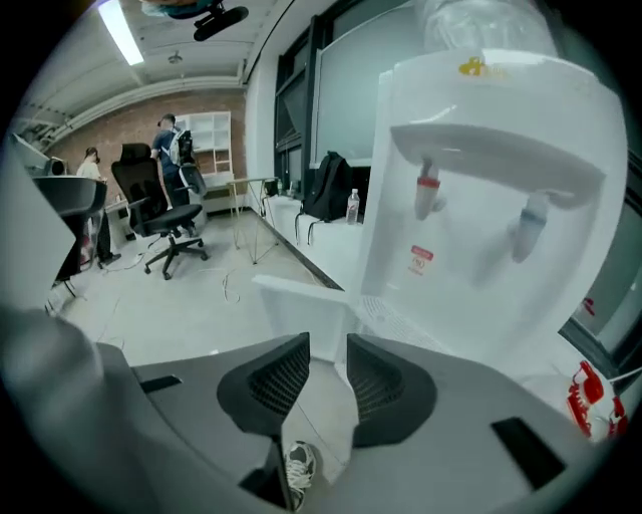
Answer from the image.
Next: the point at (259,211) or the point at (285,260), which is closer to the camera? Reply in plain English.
In the comparison between the point at (259,211) and the point at (285,260), the closer to the camera is the point at (285,260).

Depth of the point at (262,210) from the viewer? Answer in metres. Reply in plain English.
Relative to the camera, the point at (262,210) sits at a depth of 2.19 m.

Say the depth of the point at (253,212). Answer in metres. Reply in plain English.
The distance from the camera to the point at (253,212) is 3.03 m.

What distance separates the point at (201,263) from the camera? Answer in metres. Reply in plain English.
The point at (201,263) sits 1.22 m from the camera.

